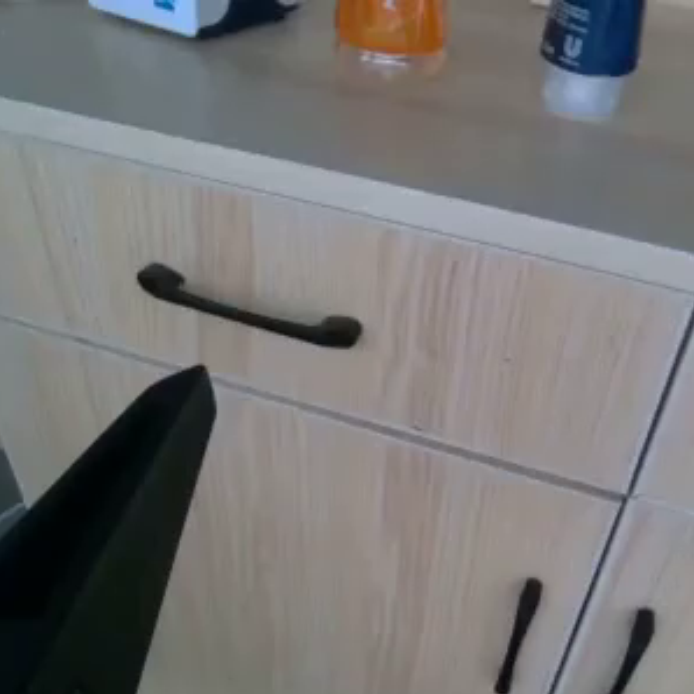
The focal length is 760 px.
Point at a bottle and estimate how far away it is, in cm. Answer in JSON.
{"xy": [608, 43], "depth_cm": 41.2}
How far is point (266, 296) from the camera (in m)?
0.391
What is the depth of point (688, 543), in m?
0.430
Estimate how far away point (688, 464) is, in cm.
39.2
